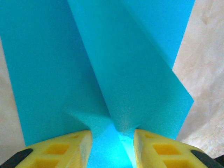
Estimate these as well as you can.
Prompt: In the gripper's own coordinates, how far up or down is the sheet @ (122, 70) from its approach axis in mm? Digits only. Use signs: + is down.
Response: -44

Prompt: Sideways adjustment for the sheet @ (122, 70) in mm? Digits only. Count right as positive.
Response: +7

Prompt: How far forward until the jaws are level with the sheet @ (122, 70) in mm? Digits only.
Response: 7

